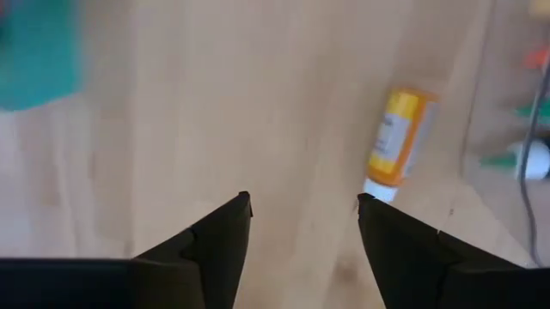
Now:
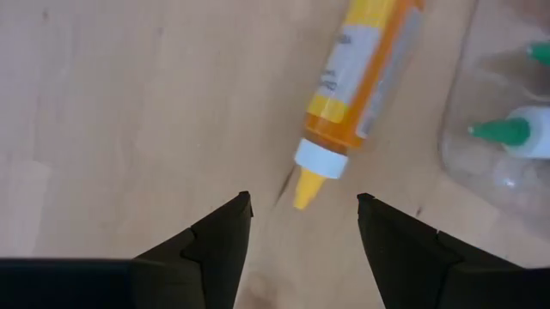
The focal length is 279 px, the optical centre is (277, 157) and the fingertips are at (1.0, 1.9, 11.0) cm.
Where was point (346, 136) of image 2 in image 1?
[395, 179]
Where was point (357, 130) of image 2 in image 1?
[402, 174]
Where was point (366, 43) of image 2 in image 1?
[402, 127]
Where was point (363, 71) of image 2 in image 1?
[399, 142]
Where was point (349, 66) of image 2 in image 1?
[392, 139]
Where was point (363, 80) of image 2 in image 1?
[400, 147]
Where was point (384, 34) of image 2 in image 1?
[413, 120]
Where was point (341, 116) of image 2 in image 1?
[391, 169]
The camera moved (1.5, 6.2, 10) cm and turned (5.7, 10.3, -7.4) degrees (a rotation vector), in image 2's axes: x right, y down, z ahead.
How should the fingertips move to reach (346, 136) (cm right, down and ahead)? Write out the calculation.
Match in image 1: (395, 179)
Lens distortion: small
Corrected for the turn = (395, 179) rotated by (-5.7, -10.3, 7.4) degrees = (336, 217)
Shift in y = 217 - 136 = 81 px
Pixels from centre = 217 - 157 = 60 px
Depth = (focal length * move down - pixels from centre * move ahead) / shift = (279 * 6.2 - 60 * 10) / 81 = (1729.8 - 600) / 81 = 1129.8 / 81 = 13.9 cm
Right of the camera = (x - centre x) * depth / focal length = (346 - 277) * 13.9 / 279 = 3.4 cm
Down from the camera = (y - centre y) * depth / focal length = (136 - 157) * 13.9 / 279 = -1.0 cm
Offset = (right, down, depth) - fingertips = (3.4, -1.0, 13.9) - (1.0, 1.9, 11.0) = (2.4, -2.9, 2.9) cm
If I closed now, would that point be between the fingertips? no
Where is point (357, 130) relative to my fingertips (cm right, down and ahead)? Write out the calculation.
Match in image 1: (402, 174)
Lens distortion: small
Corrected for the turn = (402, 174) rotated by (-5.7, -10.3, 7.4) degrees = (342, 212)
Shift in y = 212 - 130 = 82 px
Pixels from centre = 212 - 157 = 55 px
Depth = (focal length * move down - pixels from centre * move ahead) / shift = (279 * 6.2 - 55 * 10) / 82 = (1729.8 - 550) / 82 = 1179.8 / 82 = 14.4 cm
Right of the camera = (x - centre x) * depth / focal length = (357 - 277) * 14.4 / 279 = 4.1 cm
Down from the camera = (y - centre y) * depth / focal length = (130 - 157) * 14.4 / 279 = -1.4 cm
Offset = (right, down, depth) - fingertips = (4.1, -1.4, 14.4) - (1.0, 1.9, 11.0) = (3.1, -3.3, 3.4) cm
If I closed now, would that point be between the fingertips? no
